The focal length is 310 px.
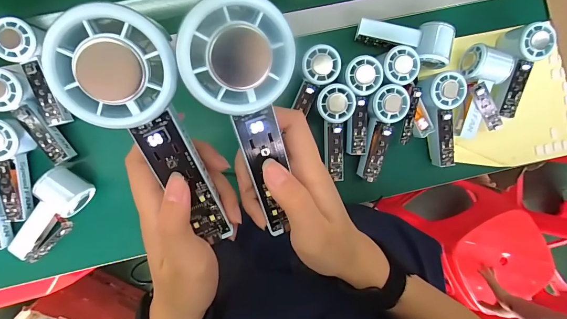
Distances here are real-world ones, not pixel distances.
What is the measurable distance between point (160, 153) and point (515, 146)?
0.61 meters

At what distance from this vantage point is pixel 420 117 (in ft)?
1.67

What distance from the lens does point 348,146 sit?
0.52 metres

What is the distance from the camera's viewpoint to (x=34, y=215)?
46.6cm

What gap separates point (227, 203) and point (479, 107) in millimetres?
474

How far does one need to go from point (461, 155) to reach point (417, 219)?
651 millimetres

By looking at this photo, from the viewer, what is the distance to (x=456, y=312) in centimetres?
30.1

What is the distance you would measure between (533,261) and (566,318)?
12.57 inches

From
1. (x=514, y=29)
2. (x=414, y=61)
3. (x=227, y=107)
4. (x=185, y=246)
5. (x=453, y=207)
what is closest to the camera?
(x=227, y=107)

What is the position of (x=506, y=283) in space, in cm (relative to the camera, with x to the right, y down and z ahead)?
(64.1, 35.4, 92.2)

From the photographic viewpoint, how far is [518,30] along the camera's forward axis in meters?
0.51

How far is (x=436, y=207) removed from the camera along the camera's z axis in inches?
52.06

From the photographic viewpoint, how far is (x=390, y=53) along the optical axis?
1.543ft

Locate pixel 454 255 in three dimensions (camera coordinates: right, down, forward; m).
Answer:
(0.484, 0.268, 0.903)

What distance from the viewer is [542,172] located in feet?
4.02

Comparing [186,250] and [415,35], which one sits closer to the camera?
[186,250]

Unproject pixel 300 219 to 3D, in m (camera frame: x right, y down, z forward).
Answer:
(0.010, 0.036, 0.189)

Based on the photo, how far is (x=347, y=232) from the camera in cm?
22.2

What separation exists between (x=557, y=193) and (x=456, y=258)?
0.76 meters

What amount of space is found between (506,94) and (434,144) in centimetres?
13.7

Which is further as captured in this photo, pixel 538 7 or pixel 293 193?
pixel 538 7

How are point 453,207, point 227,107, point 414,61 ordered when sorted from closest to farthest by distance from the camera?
point 227,107
point 414,61
point 453,207

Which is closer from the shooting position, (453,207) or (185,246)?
(185,246)
